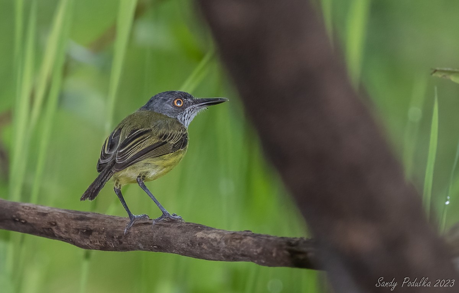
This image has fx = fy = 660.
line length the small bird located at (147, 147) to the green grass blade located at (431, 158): 15.4 centimetres
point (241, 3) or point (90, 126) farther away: Point (90, 126)
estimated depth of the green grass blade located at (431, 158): 34.2 centimetres
